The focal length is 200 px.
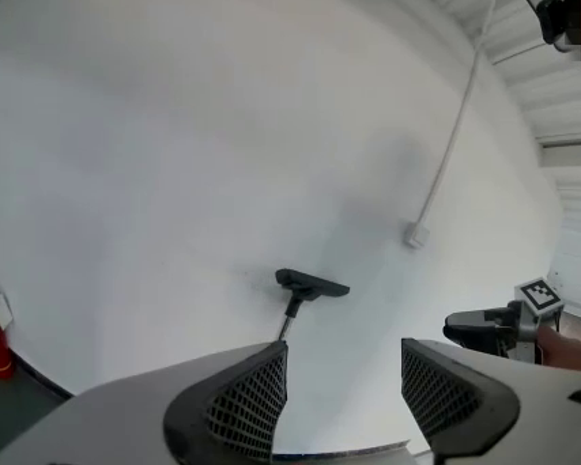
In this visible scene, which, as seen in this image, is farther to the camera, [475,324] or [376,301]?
[376,301]

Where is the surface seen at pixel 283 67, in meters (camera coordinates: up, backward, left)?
(0.530, -0.577, 0.048)

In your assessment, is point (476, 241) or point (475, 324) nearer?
point (475, 324)

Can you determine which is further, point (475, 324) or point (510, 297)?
point (510, 297)

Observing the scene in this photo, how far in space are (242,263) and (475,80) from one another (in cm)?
145.8

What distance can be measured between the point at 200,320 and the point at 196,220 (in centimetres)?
30.6

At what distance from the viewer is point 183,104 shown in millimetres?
542

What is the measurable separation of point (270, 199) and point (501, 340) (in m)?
0.635

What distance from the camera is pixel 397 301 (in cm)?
73.4

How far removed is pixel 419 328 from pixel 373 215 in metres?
0.599

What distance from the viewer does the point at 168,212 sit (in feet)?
1.887

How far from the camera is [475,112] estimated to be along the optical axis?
0.704m

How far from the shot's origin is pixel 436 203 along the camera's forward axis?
0.713 metres

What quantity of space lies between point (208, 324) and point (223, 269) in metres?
0.188

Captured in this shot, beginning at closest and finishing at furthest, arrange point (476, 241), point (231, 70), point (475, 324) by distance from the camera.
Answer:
point (475, 324)
point (231, 70)
point (476, 241)

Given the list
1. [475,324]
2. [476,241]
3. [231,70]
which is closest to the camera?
[475,324]

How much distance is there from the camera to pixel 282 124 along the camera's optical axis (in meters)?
0.603

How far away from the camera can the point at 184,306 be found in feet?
2.005

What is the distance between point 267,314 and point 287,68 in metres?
0.802

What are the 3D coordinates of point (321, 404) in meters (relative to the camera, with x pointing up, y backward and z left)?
(-0.753, -0.733, -0.097)

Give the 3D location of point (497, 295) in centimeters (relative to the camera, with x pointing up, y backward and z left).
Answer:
(-41.3, -85.8, -129.7)

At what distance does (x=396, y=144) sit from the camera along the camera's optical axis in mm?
666

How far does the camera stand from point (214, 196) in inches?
23.47
